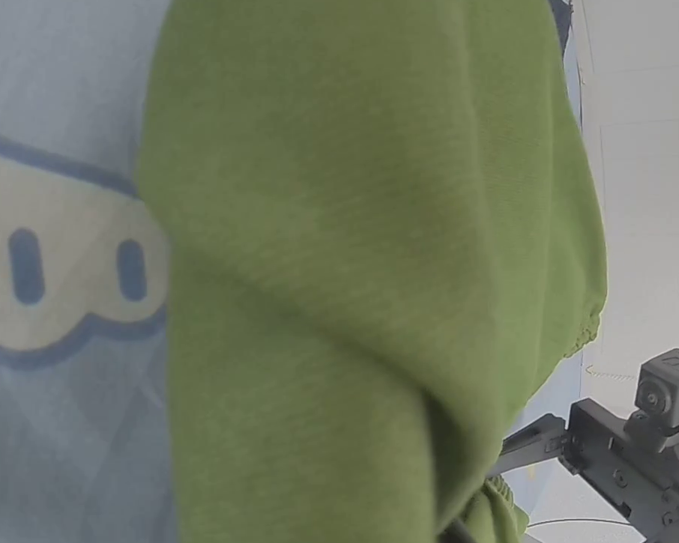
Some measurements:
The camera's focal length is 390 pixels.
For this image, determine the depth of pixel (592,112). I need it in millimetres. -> Its depth is about 717 millimeters.
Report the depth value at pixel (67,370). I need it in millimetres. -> About 61 millimeters from the camera.
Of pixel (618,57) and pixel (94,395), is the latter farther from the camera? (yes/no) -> No
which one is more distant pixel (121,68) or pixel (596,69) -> It would be pixel (596,69).
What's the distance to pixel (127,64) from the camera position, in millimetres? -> About 67 millimeters.
